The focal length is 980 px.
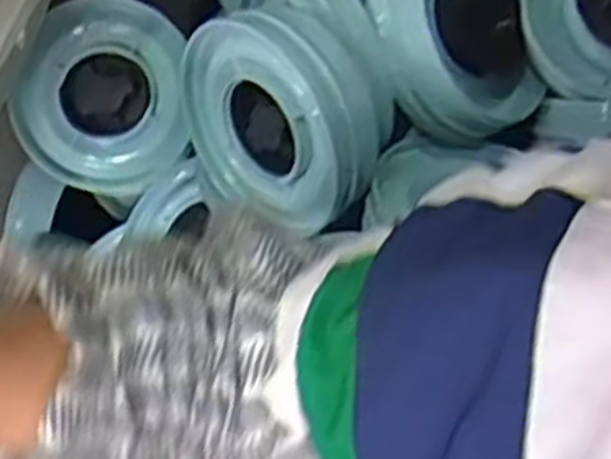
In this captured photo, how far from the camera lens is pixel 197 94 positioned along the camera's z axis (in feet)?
2.037

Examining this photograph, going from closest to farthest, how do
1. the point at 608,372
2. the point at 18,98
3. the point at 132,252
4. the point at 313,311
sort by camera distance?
the point at 608,372 → the point at 313,311 → the point at 132,252 → the point at 18,98

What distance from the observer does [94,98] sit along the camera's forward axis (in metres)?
0.716

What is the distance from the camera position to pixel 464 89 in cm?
61.5

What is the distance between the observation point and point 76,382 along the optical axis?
1.104ft

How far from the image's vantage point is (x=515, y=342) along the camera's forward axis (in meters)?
0.256

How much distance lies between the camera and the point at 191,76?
616mm

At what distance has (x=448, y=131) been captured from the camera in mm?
616

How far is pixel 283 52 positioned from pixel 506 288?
1.045 ft

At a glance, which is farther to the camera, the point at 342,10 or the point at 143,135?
the point at 143,135

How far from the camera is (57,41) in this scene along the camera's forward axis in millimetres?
695

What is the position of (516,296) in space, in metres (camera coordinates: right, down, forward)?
(0.055, 0.017, 0.255)

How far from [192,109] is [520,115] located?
0.683 feet

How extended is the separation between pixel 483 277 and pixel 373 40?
355 millimetres

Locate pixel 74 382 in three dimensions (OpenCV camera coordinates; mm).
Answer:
(-81, 53, 336)

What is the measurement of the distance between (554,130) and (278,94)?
0.178 meters

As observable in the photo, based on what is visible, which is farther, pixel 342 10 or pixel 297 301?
pixel 342 10

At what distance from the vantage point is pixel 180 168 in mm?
737

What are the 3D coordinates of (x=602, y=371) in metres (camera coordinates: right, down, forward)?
(0.071, 0.034, 0.235)

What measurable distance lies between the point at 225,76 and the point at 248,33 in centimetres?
4.7

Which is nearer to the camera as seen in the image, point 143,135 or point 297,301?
point 297,301

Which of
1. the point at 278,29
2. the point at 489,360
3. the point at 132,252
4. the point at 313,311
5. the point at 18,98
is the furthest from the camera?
the point at 18,98

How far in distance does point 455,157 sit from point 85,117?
0.276 metres
